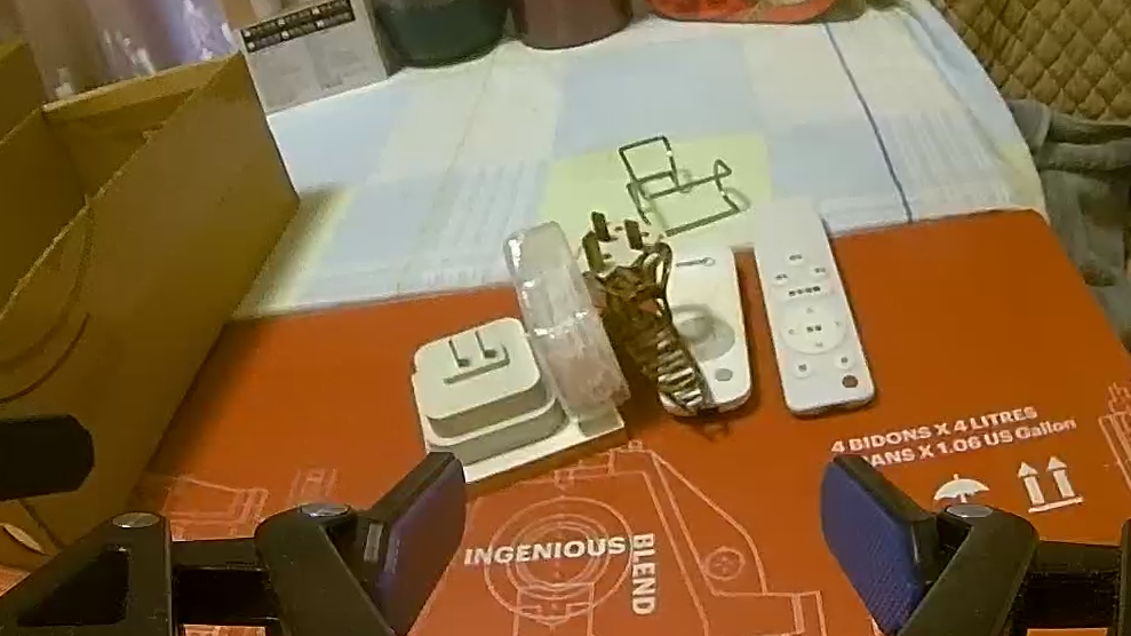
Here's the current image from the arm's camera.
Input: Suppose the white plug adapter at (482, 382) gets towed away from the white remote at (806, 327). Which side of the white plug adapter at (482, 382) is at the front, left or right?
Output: left
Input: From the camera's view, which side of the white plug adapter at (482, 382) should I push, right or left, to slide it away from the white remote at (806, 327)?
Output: right
